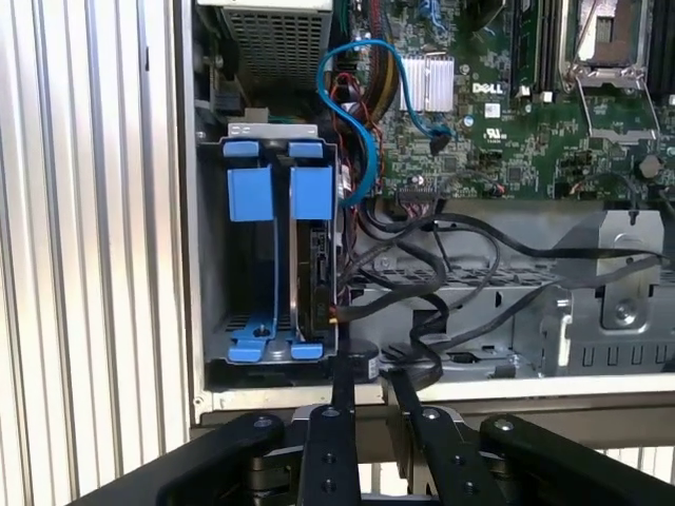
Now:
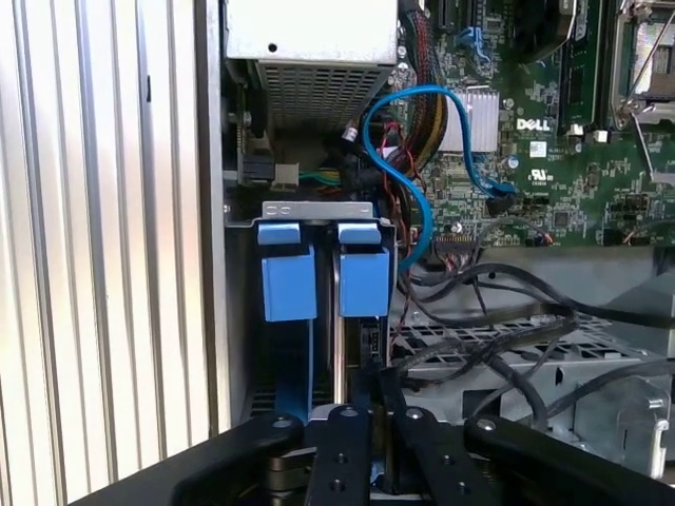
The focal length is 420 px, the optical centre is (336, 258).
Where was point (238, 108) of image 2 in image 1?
[211, 51]
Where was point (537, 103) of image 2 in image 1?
[491, 69]
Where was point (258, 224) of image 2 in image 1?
[225, 141]
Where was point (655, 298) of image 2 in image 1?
[588, 234]
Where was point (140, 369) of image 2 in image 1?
[138, 306]
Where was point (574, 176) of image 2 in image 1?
[526, 135]
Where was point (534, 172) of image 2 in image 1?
[489, 131]
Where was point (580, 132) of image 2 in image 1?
[527, 93]
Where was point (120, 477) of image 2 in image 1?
[121, 403]
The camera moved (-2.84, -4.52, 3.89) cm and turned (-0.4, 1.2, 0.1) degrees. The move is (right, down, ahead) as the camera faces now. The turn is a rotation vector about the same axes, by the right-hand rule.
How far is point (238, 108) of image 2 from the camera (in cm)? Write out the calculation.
Same point in image 1: (211, 51)
Lens distortion: small
Corrected for the turn = (211, 51) rotated by (0.4, -1.2, -0.1) degrees = (201, 46)
Shift in y = 46 - 108 = -62 px
Pixels from centre = 46 - 258 = -212 px
Depth = (focal length * move down - pixels from centre * move ahead) / shift = (420 * (-4.52) - (-212) * 3.89) / (-62) = (-1898.4 - (-824.68)) / (-62) = -1073.72 / (-62) = 17.3 cm
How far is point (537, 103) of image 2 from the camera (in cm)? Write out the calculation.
Same point in image 1: (491, 69)
Lens distortion: small
Corrected for the turn = (491, 69) rotated by (0.4, -1.2, -0.1) degrees = (481, 67)
Shift in x = 481 - 537 = -56 px
Pixels from centre = 481 - 336 = 145 px
Depth = (focal length * move right - pixels from centre * move ahead) / shift = (420 * (-2.84) - 145 * 3.89) / (-56) = (-1192.8 - 564.05) / (-56) = -1756.85 / (-56) = 31.4 cm
